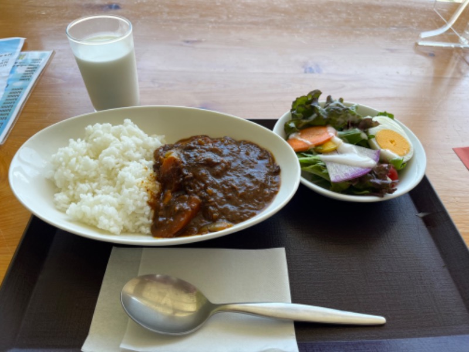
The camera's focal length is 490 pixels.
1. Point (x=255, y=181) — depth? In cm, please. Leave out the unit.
42.9
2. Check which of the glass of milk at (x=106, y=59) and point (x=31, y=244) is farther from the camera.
glass of milk at (x=106, y=59)
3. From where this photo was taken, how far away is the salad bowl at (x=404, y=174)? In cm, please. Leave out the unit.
46.4
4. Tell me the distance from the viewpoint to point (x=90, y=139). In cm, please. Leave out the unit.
44.7
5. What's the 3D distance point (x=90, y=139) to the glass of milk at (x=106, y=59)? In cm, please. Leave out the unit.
9.1
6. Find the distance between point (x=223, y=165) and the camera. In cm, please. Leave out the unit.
43.2
